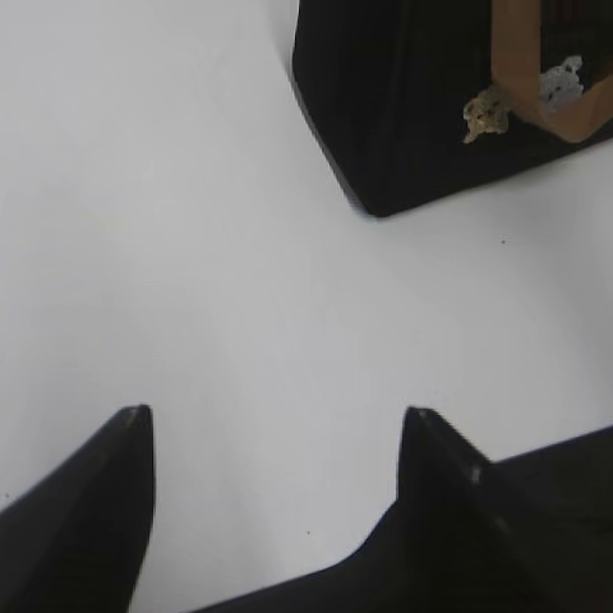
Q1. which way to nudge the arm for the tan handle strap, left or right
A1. Right for the tan handle strap.

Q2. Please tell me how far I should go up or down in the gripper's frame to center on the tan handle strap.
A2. 84 mm up relative to the gripper axis.

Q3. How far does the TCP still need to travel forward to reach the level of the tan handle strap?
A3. The tan handle strap: 216 mm.

